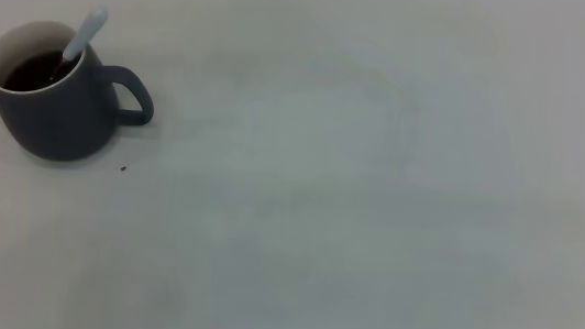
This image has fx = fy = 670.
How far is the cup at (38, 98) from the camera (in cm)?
53.6
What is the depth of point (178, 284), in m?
0.530
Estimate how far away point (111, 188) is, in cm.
57.5
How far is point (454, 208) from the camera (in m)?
0.560
